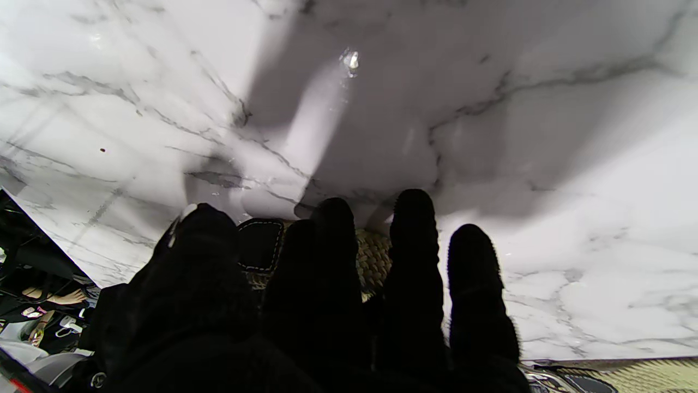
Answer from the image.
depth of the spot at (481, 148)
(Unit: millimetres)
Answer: 103 millimeters
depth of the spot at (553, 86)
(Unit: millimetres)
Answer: 81 millimeters
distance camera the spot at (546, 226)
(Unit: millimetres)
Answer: 126 millimeters
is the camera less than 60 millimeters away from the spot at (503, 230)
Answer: no
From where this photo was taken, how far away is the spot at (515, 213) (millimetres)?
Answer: 125 millimeters
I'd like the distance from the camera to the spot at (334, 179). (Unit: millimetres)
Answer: 136 millimeters
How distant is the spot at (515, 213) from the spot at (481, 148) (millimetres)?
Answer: 39 millimeters
